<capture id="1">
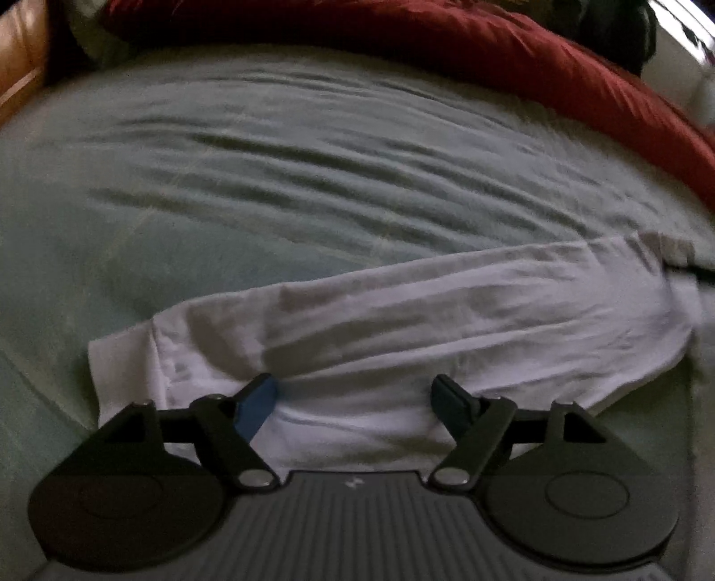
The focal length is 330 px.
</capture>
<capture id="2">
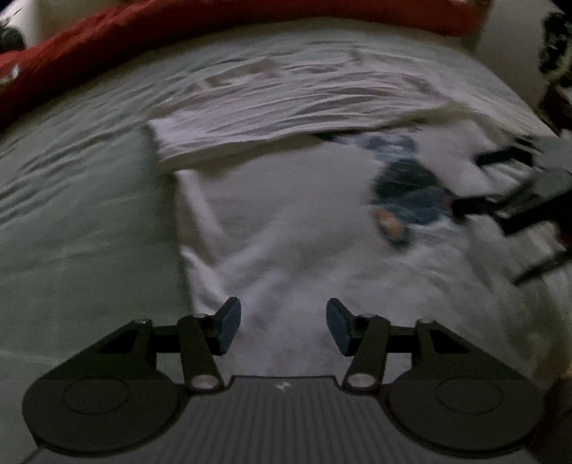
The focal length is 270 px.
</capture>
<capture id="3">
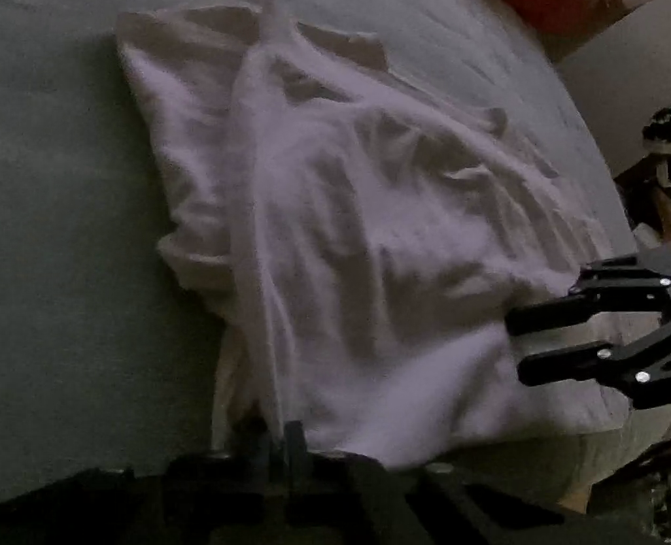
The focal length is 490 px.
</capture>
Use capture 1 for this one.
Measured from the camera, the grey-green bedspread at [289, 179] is two hundred fifteen millimetres away.
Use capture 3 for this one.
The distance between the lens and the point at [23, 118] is one hundred forty-nine millimetres.
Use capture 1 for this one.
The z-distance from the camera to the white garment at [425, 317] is one hundred seventy millimetres.
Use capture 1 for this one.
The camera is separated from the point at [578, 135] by three hundred sixty-five millimetres.
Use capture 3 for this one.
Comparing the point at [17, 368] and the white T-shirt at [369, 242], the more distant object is the white T-shirt at [369, 242].
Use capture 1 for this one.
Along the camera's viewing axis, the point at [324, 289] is one hundred seventy-three millimetres out.
